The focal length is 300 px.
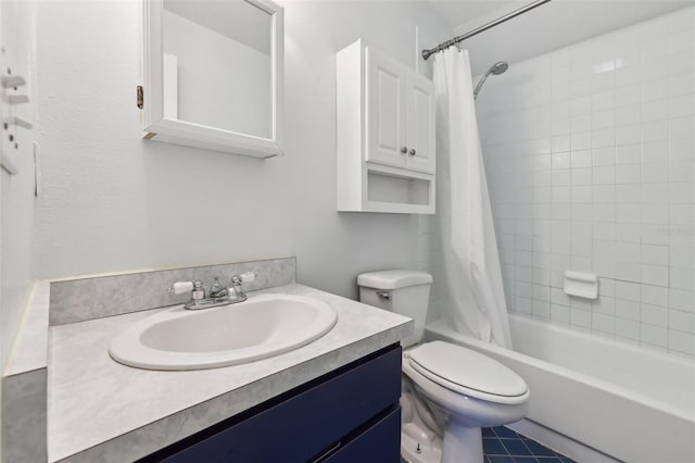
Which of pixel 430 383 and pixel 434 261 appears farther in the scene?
pixel 434 261

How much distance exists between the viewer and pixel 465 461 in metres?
1.11

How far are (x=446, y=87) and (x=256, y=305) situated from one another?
5.08 feet

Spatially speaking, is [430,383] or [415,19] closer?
[430,383]

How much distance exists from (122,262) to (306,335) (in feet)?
1.88

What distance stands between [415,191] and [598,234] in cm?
110

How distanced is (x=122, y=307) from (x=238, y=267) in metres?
0.32

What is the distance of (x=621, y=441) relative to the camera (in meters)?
1.14

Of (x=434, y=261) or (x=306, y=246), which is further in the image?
(x=434, y=261)

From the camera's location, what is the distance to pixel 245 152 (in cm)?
102

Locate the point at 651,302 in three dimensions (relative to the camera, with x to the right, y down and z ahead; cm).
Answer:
(159, 37, 159)

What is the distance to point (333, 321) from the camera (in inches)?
28.8

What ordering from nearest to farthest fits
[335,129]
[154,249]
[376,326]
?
[376,326]
[154,249]
[335,129]

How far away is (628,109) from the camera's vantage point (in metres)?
1.65

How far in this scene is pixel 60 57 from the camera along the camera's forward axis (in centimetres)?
74

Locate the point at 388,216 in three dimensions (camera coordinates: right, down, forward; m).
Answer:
(0.22, -0.08, 1.61)

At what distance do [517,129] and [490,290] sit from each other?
115 cm

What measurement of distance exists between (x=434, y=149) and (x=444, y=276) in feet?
2.54

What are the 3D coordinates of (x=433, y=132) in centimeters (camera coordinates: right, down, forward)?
(44, -51, 157)

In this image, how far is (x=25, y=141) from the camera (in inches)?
21.4

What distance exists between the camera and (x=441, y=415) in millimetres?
1323

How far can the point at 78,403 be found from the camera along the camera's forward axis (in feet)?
1.36

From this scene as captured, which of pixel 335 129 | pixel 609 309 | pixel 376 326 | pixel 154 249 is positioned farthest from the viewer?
pixel 609 309
